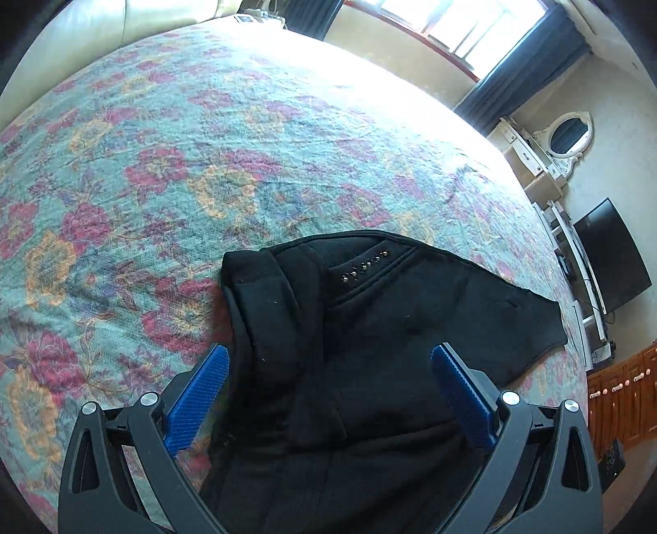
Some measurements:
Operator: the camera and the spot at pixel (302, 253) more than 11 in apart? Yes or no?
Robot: No
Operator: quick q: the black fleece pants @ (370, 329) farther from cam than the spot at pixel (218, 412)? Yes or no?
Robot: Yes
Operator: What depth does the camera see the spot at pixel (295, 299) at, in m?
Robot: It's 0.205 m away.
